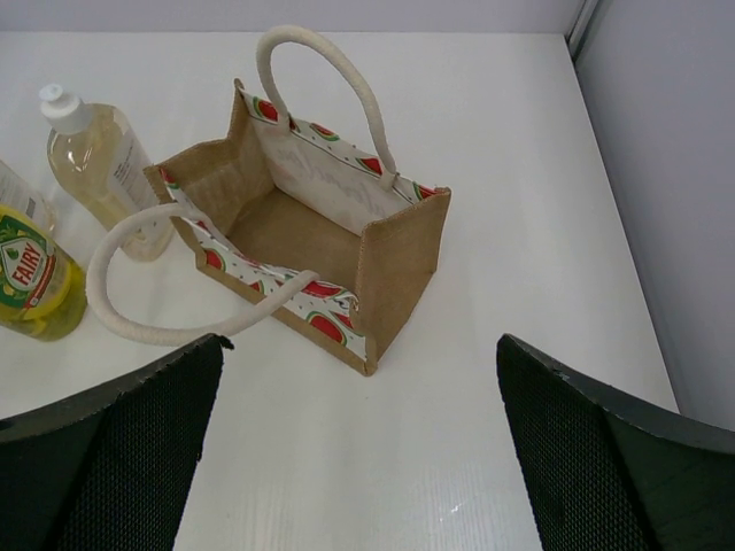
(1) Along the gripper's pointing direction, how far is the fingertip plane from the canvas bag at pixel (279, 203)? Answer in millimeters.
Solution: Roughly 318 millimeters.
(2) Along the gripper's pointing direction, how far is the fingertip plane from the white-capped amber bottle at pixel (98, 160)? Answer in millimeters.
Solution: Roughly 239 millimeters.
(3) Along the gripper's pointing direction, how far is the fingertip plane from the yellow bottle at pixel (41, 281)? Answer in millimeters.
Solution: Roughly 181 millimeters.
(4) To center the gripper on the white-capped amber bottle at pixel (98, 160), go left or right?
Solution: For the white-capped amber bottle at pixel (98, 160), it's left.
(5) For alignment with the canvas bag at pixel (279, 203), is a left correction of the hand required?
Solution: Yep.
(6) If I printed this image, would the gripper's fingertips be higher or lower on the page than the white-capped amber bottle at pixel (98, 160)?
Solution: The gripper's fingertips are lower in the image.
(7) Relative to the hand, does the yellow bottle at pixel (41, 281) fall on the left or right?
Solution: Easy: left.
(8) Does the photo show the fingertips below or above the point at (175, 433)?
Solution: In the photo, the fingertips are above the point at (175, 433).
